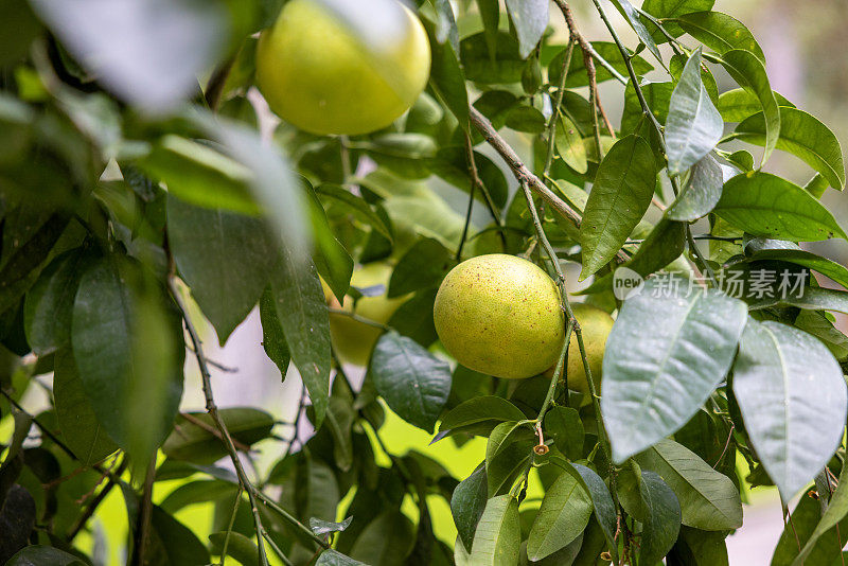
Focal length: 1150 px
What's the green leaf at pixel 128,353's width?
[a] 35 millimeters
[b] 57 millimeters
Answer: b
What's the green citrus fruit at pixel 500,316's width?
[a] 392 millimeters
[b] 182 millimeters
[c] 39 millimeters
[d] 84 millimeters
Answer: d
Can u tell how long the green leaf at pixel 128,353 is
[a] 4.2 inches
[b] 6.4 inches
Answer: a
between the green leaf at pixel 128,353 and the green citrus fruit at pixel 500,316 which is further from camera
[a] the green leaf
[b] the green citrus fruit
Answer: b
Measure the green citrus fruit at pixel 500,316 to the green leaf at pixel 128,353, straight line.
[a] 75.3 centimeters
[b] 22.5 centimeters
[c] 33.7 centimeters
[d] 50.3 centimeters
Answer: b
